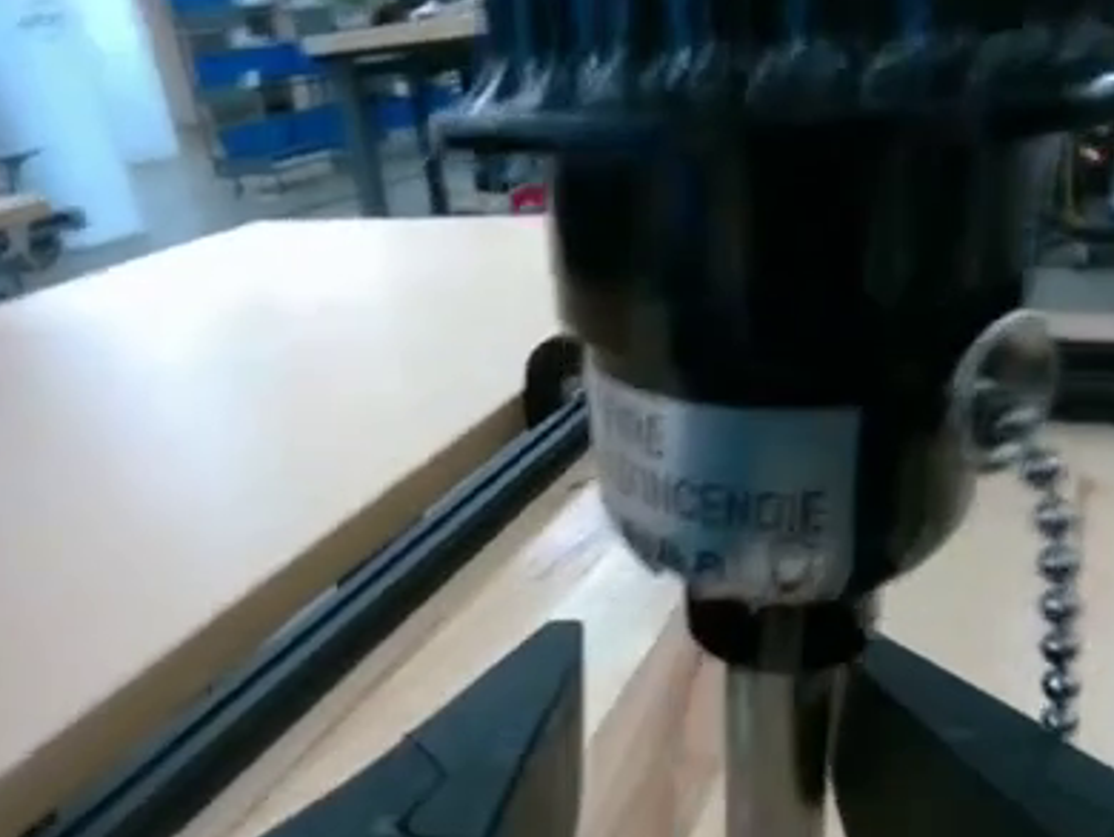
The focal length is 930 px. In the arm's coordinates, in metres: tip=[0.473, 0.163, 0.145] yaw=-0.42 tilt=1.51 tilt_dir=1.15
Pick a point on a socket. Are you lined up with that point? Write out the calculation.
Socket: at (769, 318)
Where the gripper would land if lowered vertically: below the image
Offset right in the image ≈ 0.006 m
Offset up in the image ≈ -0.027 m, ignoring height (the point only appears above the landing spot because of the viewpoint)
Image right, in the arm's axes = (cos(yaw), sin(yaw)) = (cos(-0.42), sin(-0.42)) = (0.913, -0.408)
Image up, in the arm's axes = (-sin(yaw), cos(yaw)) = (0.408, 0.913)
Move = offset right × image right + offset up × image up = 0.006 × (0.913, -0.408) + (-0.027) × (0.408, 0.913) = (-0.006, -0.027) m
Target = tip + move = (0.473, 0.163) + (-0.006, -0.027) = (0.467, 0.136) m
Length of the move = √((-0.006)² + (-0.027)²) = 0.028 m
Lined up (within 0.02 m)? 0.028 ≥ 0.02, so no
